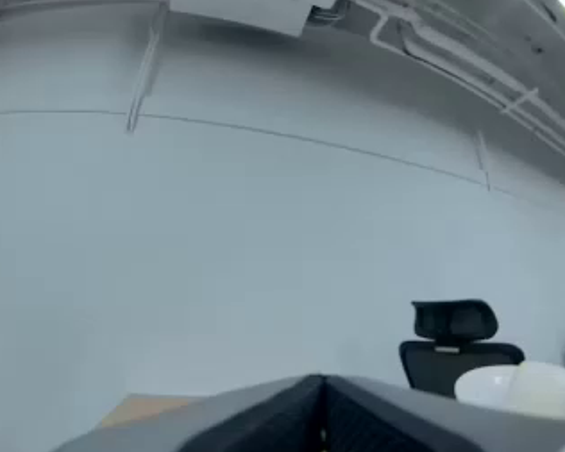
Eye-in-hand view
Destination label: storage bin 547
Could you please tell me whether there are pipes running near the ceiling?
Yes, there are.

From the viewpoint of this shot, is the black chair at pixel [456, 338] under 200 cm away? Yes or no?
Yes.

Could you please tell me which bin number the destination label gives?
Bin 547

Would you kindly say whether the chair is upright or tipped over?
Upright

Order the point at [154, 140] and the point at [430, 338] by distance to the camera: which is closest?
The point at [430, 338].

In this picture, how far from the camera is the spot at pixel [143, 410]?
About 80.5 cm.

Which of the point at [286, 143] and the point at [190, 347] is at the greater distance from the camera?
The point at [286, 143].

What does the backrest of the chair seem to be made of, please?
Dark mesh fabric

